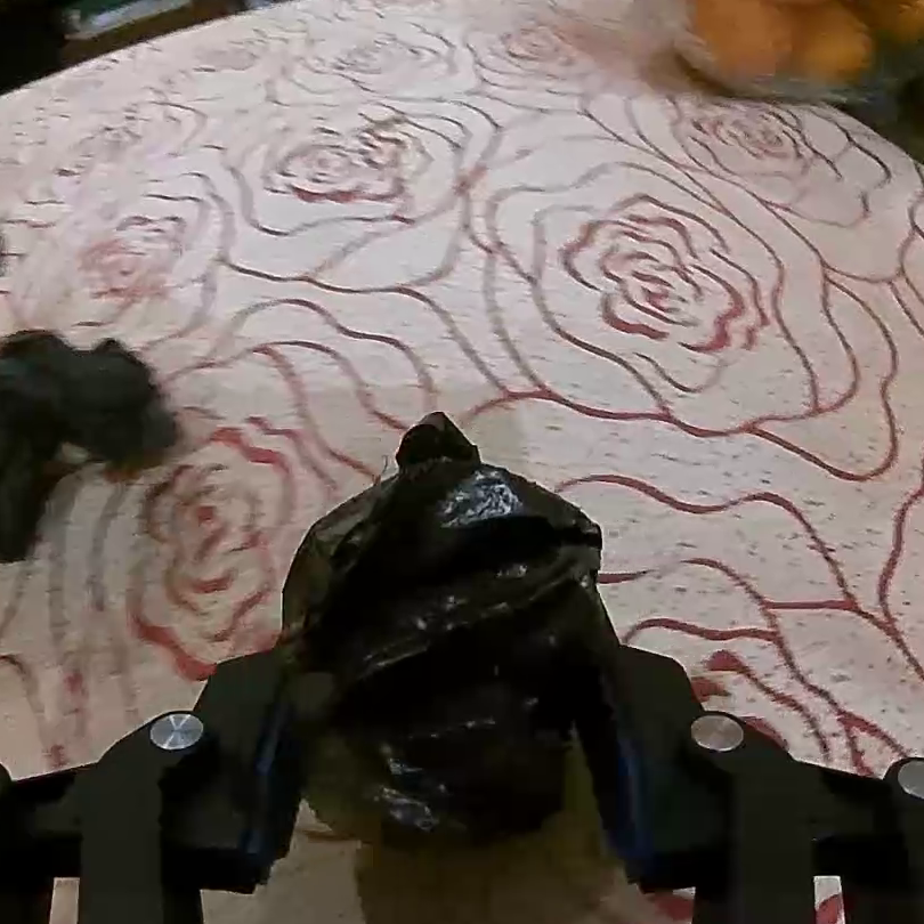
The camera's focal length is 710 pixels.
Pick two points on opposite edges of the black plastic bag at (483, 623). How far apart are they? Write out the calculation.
Real size: about 4.0 cm
Edge pixels: (298, 648), (602, 608)
Size in the image = sqrt((602 - 298)^2 + (648 - 608)^2) = 307 px
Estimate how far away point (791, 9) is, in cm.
23.1
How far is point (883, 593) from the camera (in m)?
0.127
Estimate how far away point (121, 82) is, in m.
0.422
